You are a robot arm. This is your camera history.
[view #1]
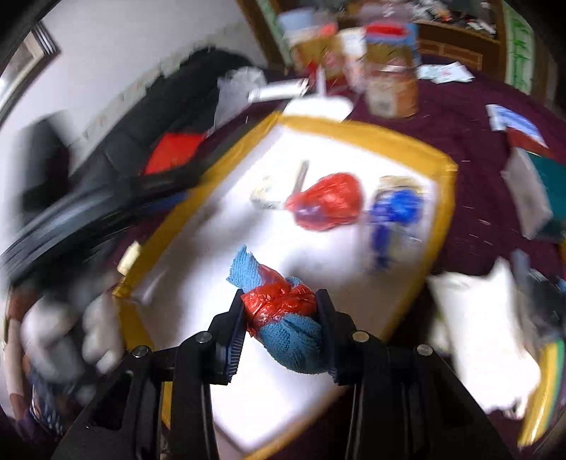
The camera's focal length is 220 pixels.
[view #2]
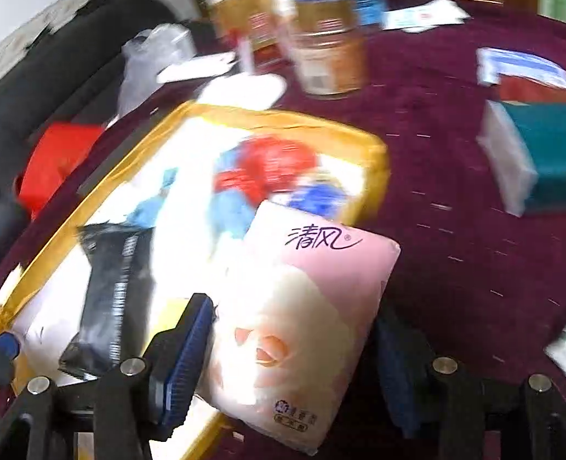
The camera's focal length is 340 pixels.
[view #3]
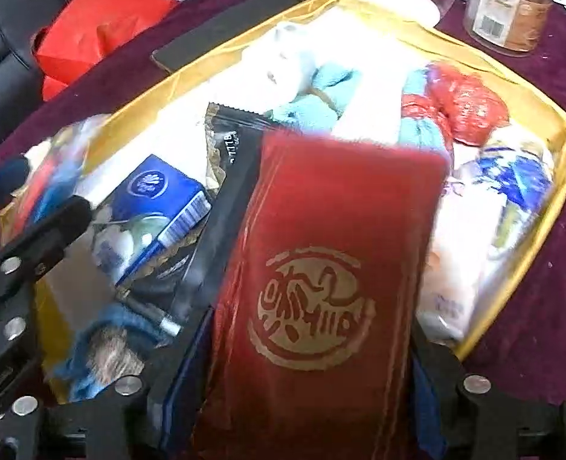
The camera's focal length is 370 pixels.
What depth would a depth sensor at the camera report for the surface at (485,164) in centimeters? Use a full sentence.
The distance between the lens and the surface at (485,164) is 18.4 cm.
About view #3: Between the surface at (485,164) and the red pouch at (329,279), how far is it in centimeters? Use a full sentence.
Measured in 3D, the distance from the red pouch at (329,279) to the surface at (485,164) is 14.0 cm.
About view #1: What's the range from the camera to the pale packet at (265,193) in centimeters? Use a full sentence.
The depth of the pale packet at (265,193) is 23.3 cm.
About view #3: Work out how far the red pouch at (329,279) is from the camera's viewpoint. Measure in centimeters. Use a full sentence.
Relative to the camera, the red pouch at (329,279) sits at a depth of 10.0 cm.
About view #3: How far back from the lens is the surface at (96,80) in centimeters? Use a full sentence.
The photo places the surface at (96,80) at a depth of 29.4 cm.
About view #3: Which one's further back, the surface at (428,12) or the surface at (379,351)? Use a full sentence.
Between the surface at (428,12) and the surface at (379,351), the greater distance from the camera belongs to the surface at (428,12).
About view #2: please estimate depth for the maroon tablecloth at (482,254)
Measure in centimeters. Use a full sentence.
The z-distance from the camera to the maroon tablecloth at (482,254) is 20.5 cm.
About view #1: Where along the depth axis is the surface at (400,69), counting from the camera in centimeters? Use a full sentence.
From the lens, the surface at (400,69) is about 17.0 cm away.
